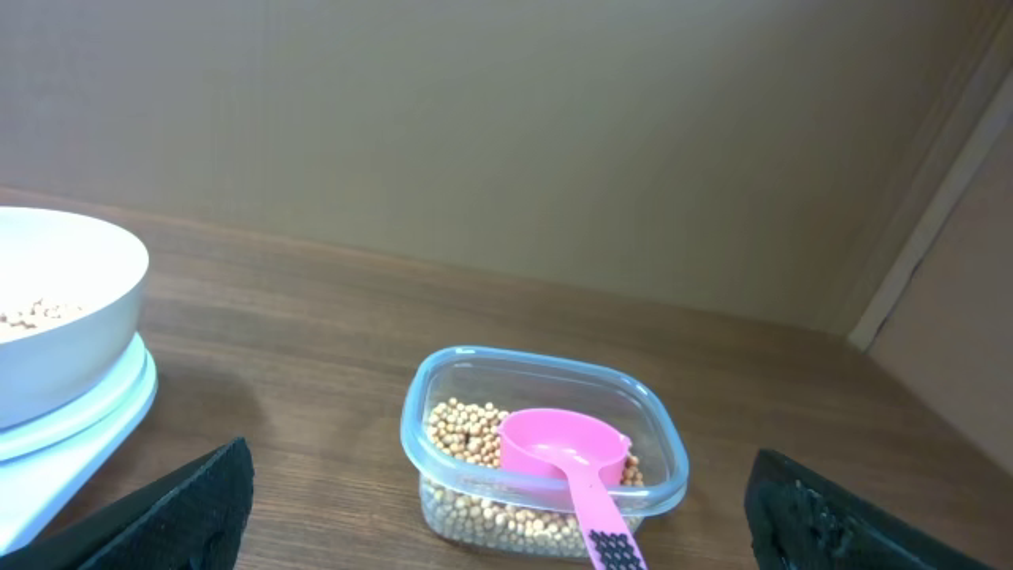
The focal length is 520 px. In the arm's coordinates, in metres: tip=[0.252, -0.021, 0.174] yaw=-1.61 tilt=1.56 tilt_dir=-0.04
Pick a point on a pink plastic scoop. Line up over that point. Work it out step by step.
Pink plastic scoop: pixel (561, 444)
Spot straight below the gripper: below the picture
Offset right in the picture ≈ 0.068 m
Offset up in the picture ≈ 0.184 m
Picture right, in the arm's axes = (cos(yaw), sin(yaw)) = (cos(-1.61), sin(-1.61)) = (-0.039, -0.999)
Picture up, in the arm's axes = (-sin(yaw), cos(yaw)) = (0.999, -0.039)
Move = offset right × picture right + offset up × picture up = 0.068 × (-0.039, -0.999) + 0.184 × (0.999, -0.039) = (0.181, -0.075) m
Goal = tip + move = (0.252, -0.021) + (0.181, -0.075) = (0.433, -0.096) m
Length of the move = √(0.181² + (-0.075)²) = 0.196 m
Lined up to begin with (within 0.02 m)? 0.196 ≥ 0.02, so no
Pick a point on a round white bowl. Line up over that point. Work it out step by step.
Round white bowl: pixel (72, 255)
Spot straight below the gripper: below the picture
Offset right in the picture ≈ -0.267 m
Offset up in the picture ≈ 0.236 m
Picture right, in the arm's axes = (cos(yaw), sin(yaw)) = (cos(-1.61), sin(-1.61)) = (-0.039, -0.999)
Picture up, in the arm's axes = (-sin(yaw), cos(yaw)) = (0.999, -0.039)
Move = offset right × picture right + offset up × picture up = -0.267 × (-0.039, -0.999) + 0.236 × (0.999, -0.039) = (0.246, 0.258) m
Goal = tip + move = (0.252, -0.021) + (0.246, 0.258) = (0.498, 0.237) m
Length of the move = √(0.246² + 0.258²) = 0.356 m
Lined up to begin with (within 0.02 m)? 0.356 ≥ 0.02, so no
